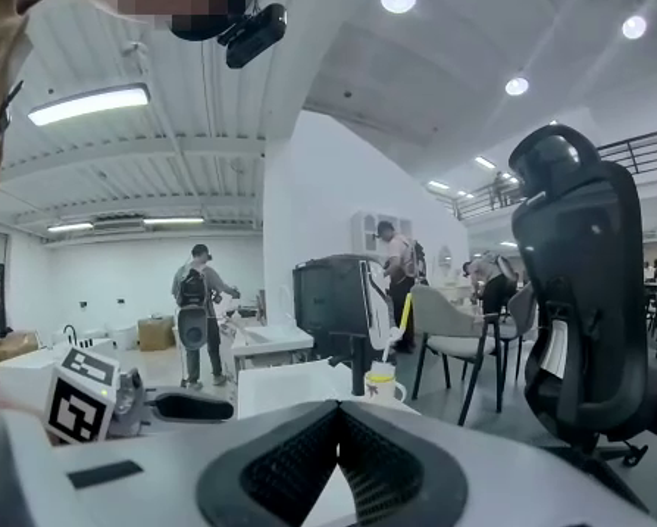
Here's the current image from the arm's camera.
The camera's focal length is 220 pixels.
The estimated depth of the surface at x=191, y=199 from the camera is twelve feet.
Comparing the surface at x=313, y=97 and the surface at x=340, y=301, the more distant object is the surface at x=313, y=97.
The surface at x=191, y=199 and the surface at x=374, y=379 sit about fourteen feet from each other.
A string stretched from the surface at x=178, y=190 to the surface at x=304, y=209 would measure eight feet.
